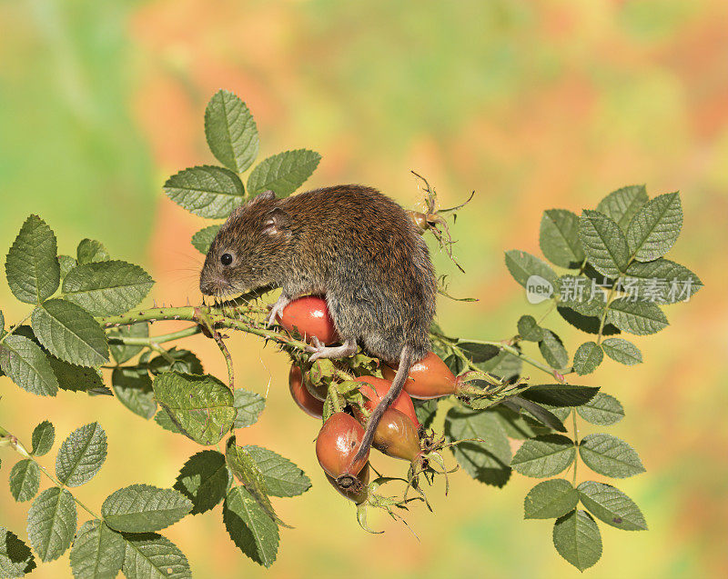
Input: Looking at this photo, what's the depth of the green leaf near <106, 286>, in m? Leave out the unit.
Output: 0.299
Input: Estimate depth: the cluster of rose hips. In m, please. Leave out the unit.
Output: 0.287
Input: At what distance from the camera does the small mouse on branch appear, in m? Leave out the unit.
Output: 0.343
Input: Find the depth of the point at <413, 321>. In m, please. Leave out the unit.
Output: 0.318
Input: What is the depth value of the point at <308, 161>, in m? Leave out the unit.
Output: 0.340
Input: Is the point at <376, 301> less than 0.2m from the camera?
Output: no
Input: Checking: how far is the point at <683, 282> from my camera right now, in m? Leave out the unit.
Output: 0.319
